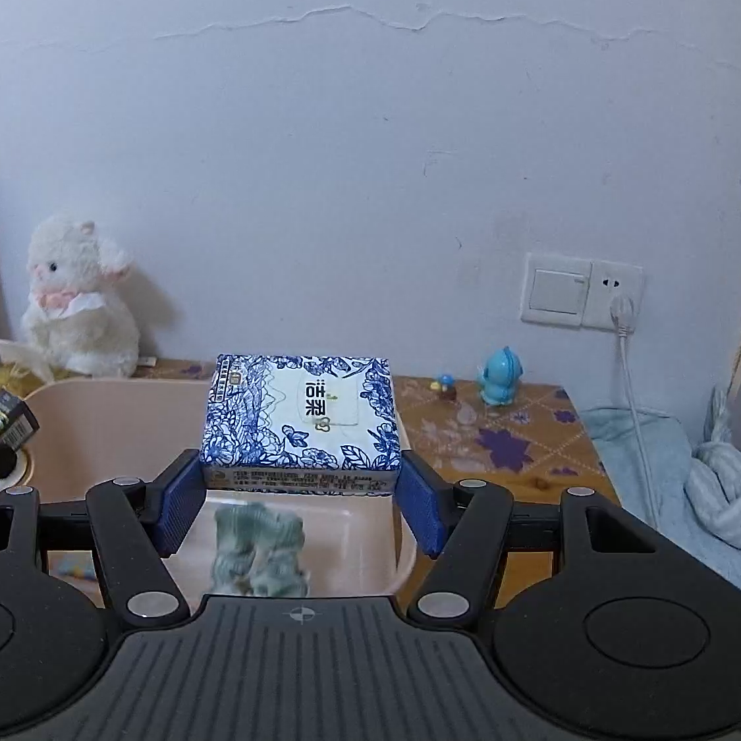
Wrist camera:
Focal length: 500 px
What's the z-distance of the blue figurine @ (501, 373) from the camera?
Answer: 54.1 centimetres
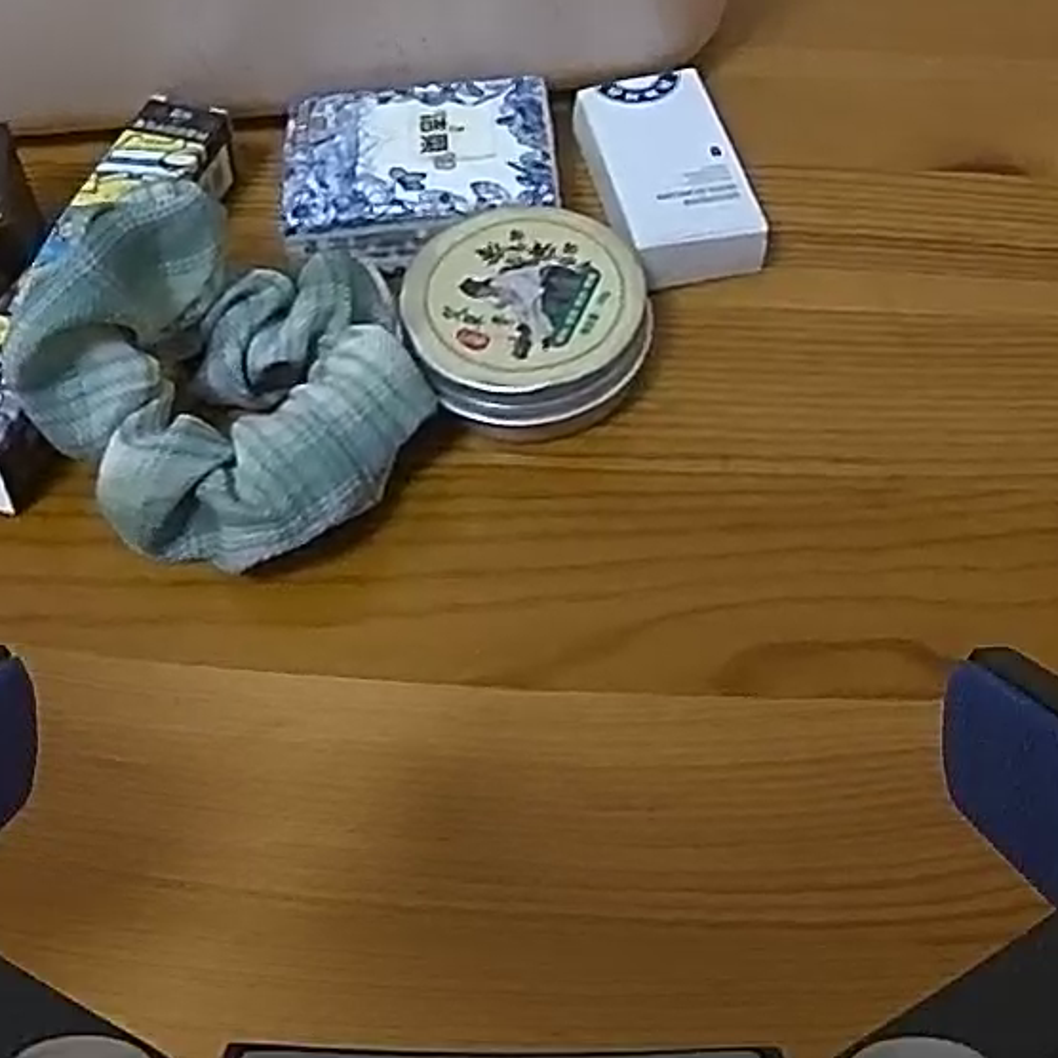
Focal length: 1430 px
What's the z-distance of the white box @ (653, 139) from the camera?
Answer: 33.6 centimetres
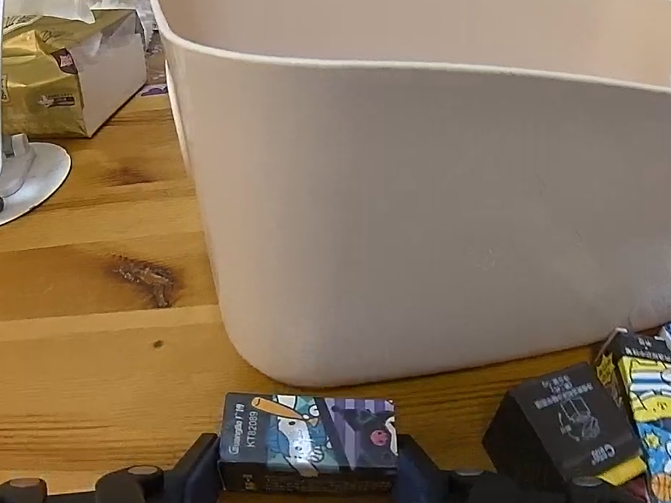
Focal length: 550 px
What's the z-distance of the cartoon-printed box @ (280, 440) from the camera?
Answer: 14.1 centimetres
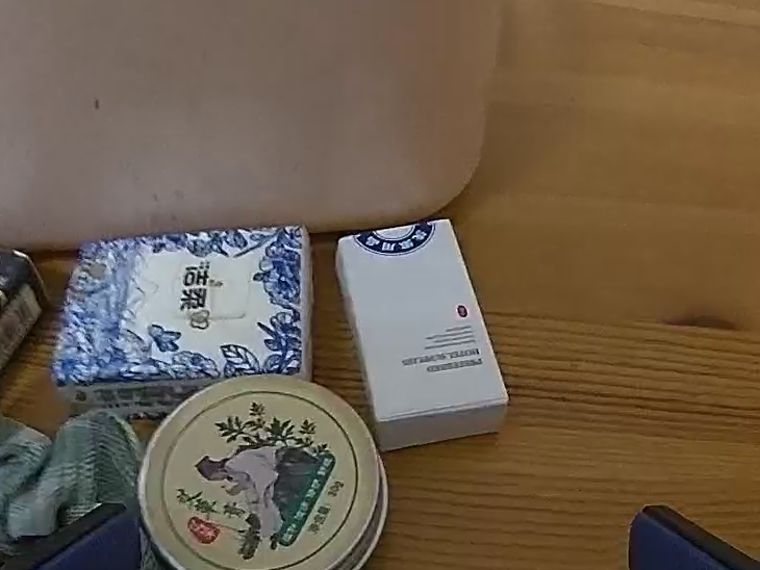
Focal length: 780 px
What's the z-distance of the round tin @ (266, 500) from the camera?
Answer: 15.6 centimetres
